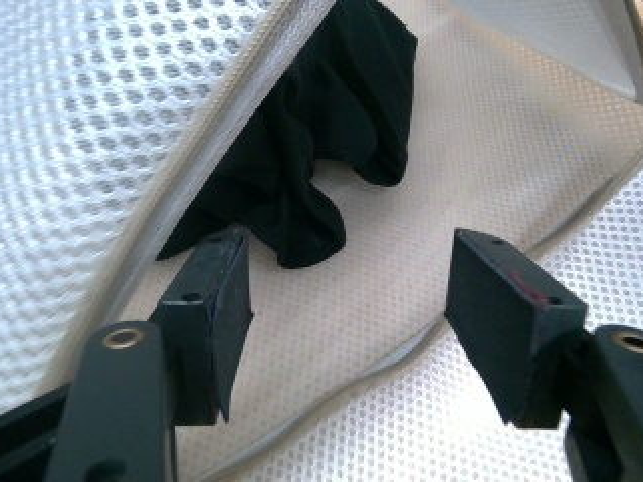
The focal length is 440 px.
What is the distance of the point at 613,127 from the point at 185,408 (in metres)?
0.274

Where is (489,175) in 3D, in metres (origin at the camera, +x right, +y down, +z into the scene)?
(0.094, -0.037, 0.247)

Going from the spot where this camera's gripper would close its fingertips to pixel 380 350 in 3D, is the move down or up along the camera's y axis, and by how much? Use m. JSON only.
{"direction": "down", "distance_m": 0.041}

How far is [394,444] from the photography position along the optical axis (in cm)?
17.6

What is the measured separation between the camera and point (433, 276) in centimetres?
21.3

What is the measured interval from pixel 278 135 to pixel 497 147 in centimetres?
13.7

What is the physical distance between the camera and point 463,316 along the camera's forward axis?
9.7 cm

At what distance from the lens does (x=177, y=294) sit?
73 millimetres

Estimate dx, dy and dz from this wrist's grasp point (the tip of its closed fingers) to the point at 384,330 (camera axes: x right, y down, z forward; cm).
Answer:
(2.2, 3.3, 8.3)

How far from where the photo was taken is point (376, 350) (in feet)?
0.632

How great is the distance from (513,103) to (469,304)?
0.740ft

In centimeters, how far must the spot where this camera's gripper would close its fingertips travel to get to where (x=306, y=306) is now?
8.9

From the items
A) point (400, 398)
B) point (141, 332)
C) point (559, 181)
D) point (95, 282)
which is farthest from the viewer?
point (559, 181)

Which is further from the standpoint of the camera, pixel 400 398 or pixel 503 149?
pixel 503 149

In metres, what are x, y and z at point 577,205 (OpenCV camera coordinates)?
(0.134, -0.018, 0.232)

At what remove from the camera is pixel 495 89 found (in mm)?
282

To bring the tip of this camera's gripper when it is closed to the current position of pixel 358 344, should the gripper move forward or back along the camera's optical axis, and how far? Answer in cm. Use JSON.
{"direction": "forward", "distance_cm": 7.9}

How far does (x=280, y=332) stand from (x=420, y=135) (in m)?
0.142

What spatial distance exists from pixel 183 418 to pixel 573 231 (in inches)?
8.24

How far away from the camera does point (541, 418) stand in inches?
2.98

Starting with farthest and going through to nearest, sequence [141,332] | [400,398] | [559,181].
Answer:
[559,181], [400,398], [141,332]

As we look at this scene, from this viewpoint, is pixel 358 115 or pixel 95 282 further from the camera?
pixel 358 115

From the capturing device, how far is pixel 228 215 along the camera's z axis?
0.676 ft

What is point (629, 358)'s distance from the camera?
0.061m

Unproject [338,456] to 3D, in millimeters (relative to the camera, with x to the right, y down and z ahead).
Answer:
(7, 85, 171)

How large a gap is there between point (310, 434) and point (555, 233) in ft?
0.510
